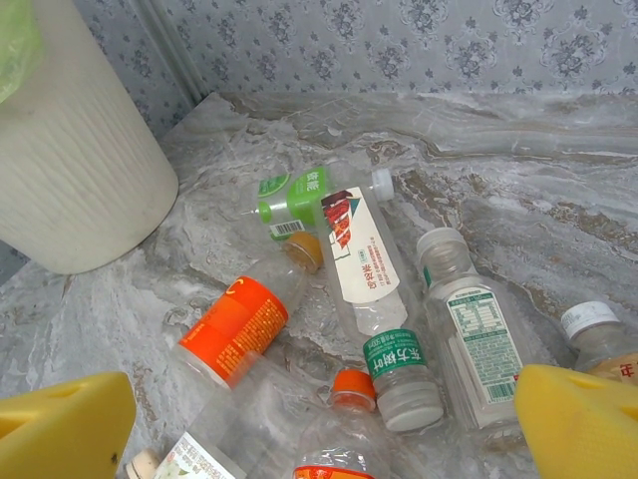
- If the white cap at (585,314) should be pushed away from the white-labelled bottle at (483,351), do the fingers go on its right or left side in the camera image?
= left
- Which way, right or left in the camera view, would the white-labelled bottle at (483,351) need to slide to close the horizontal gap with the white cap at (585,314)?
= right
